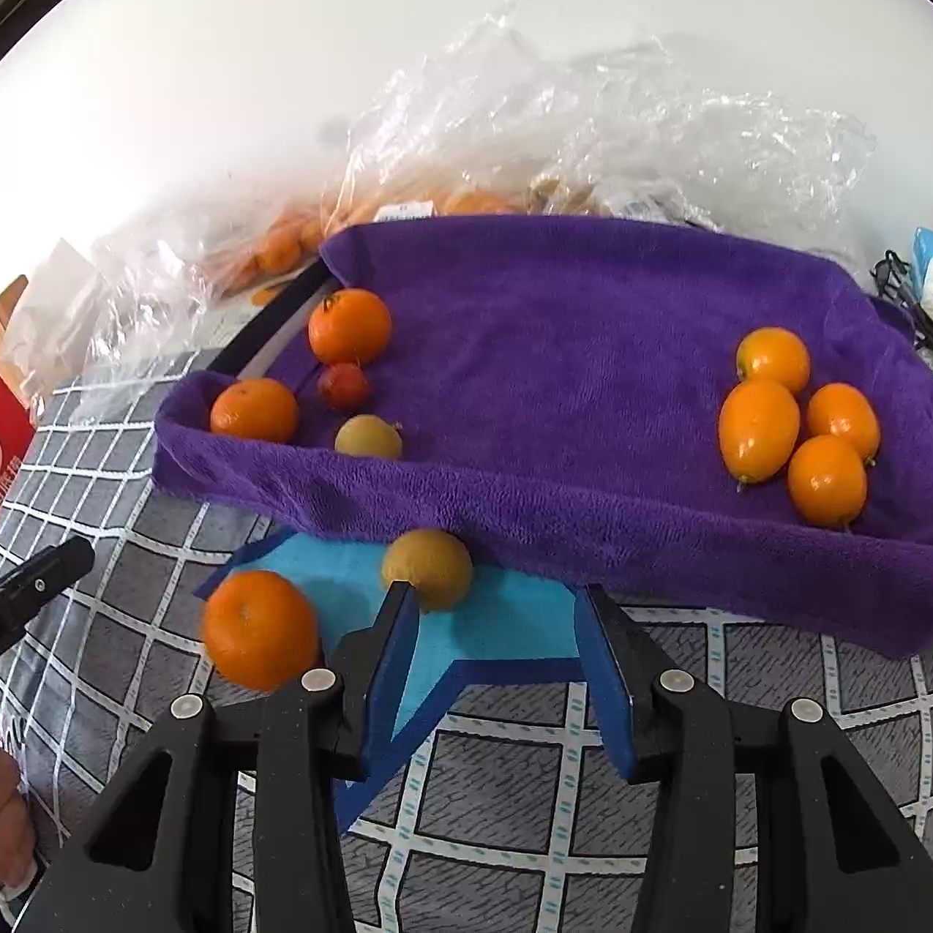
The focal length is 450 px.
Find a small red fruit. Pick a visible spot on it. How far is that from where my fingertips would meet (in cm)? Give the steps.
Where the fingertips would meet: at (498, 604), depth: about 12.9 cm
Small red fruit: at (342, 386), depth: about 18.3 cm
Forward = object depth - fingertip depth = 18.3 - 12.9 = 5.4 cm
Right of the fingertips: about -6.7 cm
Down from the fingertips: about -7.7 cm
Total distance = sqrt(forward^2 + right^2 + down^2) = sqrt(5.4^2 + (-6.7)^2 + (-7.7)^2) = 11.5 cm
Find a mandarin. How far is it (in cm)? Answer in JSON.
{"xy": [260, 629], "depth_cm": 11.6}
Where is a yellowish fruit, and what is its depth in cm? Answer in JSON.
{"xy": [369, 437], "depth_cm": 15.8}
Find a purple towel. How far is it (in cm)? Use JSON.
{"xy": [560, 333], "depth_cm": 21.2}
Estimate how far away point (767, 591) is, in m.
0.113
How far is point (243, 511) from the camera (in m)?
0.170
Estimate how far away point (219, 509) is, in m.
0.174
